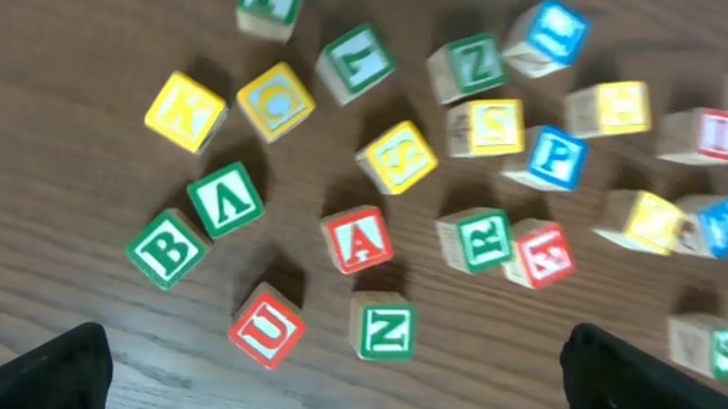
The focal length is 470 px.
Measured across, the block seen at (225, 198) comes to 3.1 cm.
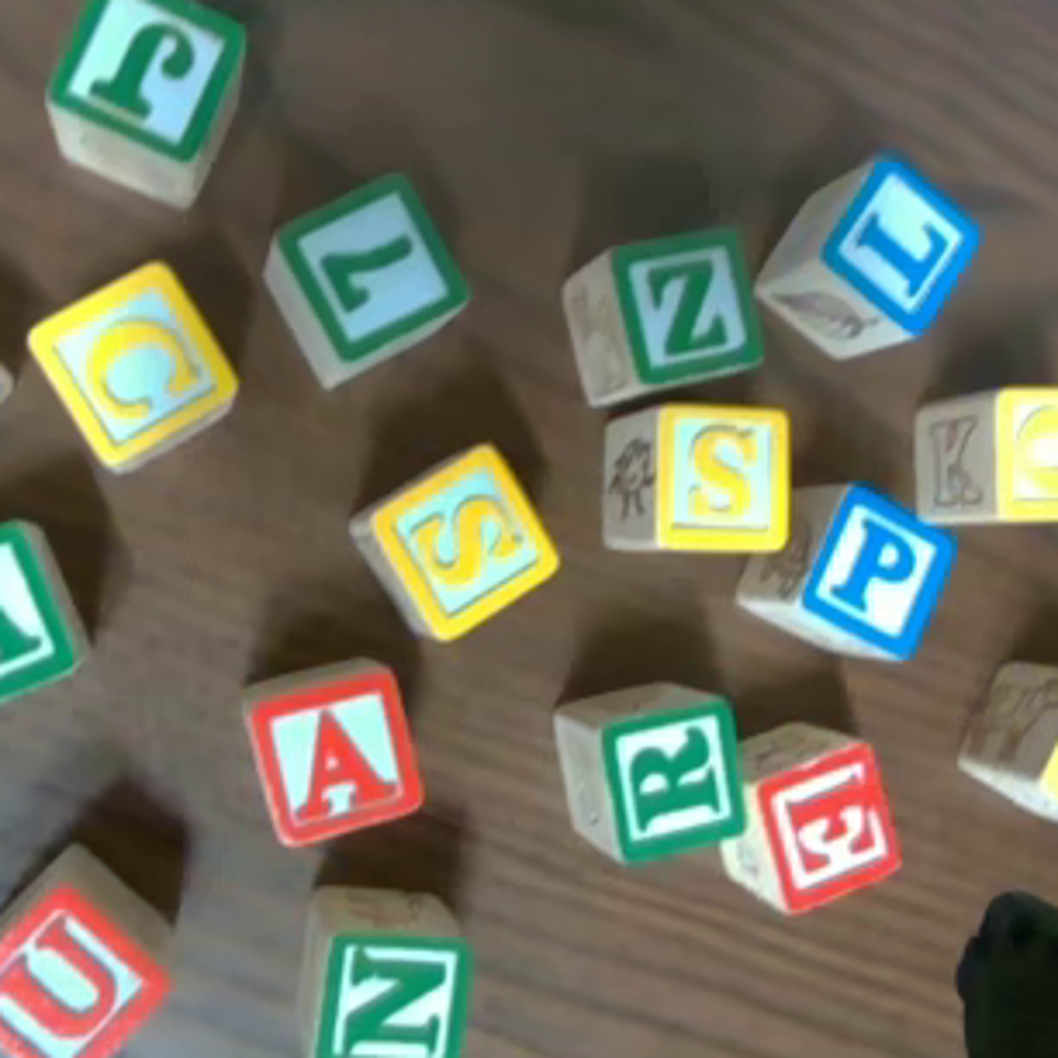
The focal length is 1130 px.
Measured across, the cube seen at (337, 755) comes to 3.1 cm.
